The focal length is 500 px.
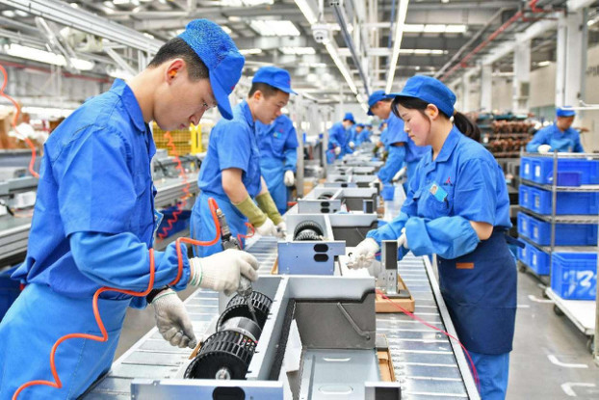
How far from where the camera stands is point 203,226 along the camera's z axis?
2.80 metres

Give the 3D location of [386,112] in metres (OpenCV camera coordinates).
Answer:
(0.89, -0.89, 5.06)

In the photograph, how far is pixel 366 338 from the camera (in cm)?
164

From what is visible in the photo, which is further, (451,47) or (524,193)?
(451,47)

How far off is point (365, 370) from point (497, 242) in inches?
32.2

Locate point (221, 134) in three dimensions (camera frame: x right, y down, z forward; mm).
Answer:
(-427, -361, 2730)

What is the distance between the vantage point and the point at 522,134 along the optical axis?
9102mm

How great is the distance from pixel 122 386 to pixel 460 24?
10895 millimetres

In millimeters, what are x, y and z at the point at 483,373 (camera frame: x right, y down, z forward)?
(748, 703, 2010)

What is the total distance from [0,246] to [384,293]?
2.36 m

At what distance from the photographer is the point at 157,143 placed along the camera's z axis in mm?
6395

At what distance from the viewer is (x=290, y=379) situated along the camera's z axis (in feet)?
4.26

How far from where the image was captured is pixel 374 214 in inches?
106

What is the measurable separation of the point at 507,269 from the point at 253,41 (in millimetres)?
11340

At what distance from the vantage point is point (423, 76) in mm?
2004

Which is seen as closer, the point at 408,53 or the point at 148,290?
the point at 148,290

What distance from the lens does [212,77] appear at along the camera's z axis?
1260 millimetres

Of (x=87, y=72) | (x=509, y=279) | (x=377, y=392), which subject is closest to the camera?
(x=377, y=392)

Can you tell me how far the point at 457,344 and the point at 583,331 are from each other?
2647mm

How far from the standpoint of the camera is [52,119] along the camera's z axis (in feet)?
22.2

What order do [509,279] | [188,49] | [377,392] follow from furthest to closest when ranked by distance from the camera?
[509,279] > [188,49] > [377,392]

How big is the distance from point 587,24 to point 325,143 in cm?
494

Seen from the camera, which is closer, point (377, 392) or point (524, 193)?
point (377, 392)
